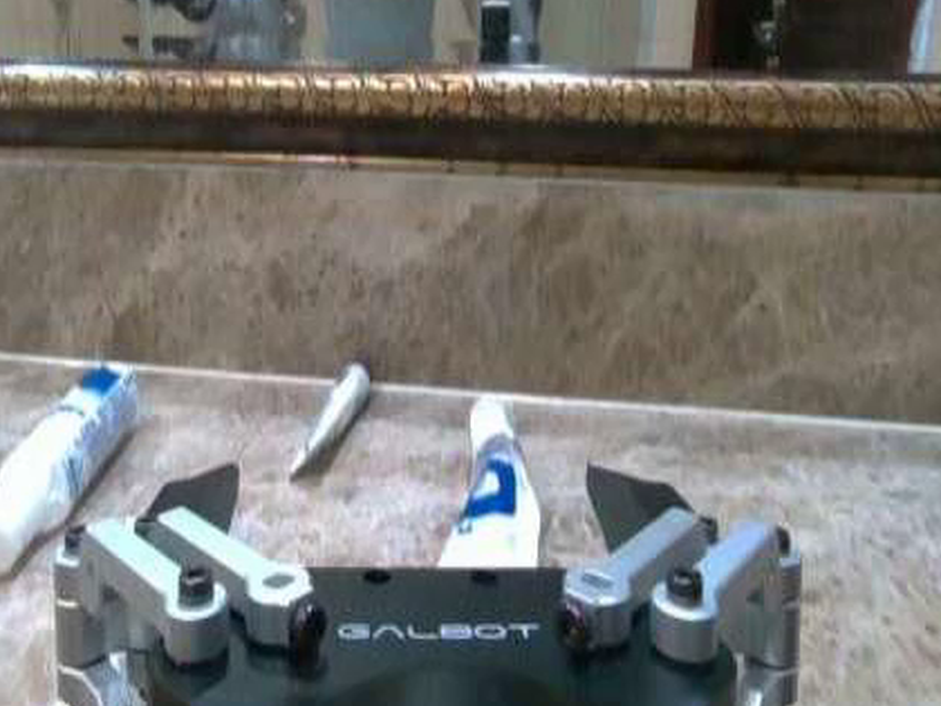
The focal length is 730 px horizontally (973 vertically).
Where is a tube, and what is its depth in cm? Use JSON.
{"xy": [57, 467], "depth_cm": 39.5}
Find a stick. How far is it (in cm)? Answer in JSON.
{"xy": [330, 415], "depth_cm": 46.9}
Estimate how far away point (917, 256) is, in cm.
48.1
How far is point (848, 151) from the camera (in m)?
0.471
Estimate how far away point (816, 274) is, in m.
0.492
